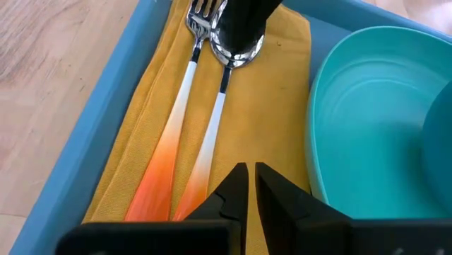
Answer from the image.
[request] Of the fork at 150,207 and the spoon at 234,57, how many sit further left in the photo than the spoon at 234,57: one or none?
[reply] one
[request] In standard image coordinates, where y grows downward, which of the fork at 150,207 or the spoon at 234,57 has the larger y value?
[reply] the fork
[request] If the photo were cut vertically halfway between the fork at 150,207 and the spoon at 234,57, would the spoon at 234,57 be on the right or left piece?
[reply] right
